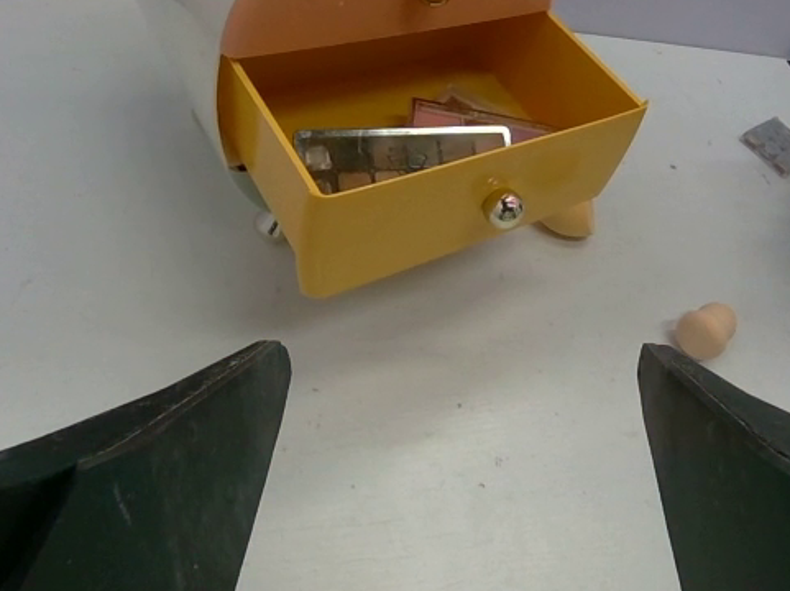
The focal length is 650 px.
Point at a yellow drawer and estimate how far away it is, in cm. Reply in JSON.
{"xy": [352, 237], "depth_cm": 31.8}
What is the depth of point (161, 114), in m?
0.52
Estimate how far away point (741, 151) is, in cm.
69.9
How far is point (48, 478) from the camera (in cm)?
7.2
